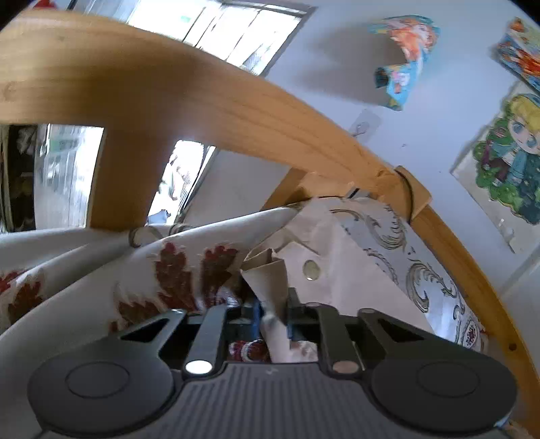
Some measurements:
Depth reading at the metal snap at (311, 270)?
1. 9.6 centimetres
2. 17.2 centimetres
2.
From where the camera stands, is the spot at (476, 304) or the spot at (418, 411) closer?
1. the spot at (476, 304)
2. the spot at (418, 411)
2.
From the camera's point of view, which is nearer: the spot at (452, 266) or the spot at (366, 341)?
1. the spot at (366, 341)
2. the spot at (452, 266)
1.
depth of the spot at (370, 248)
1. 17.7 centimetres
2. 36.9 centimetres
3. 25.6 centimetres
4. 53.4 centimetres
3.
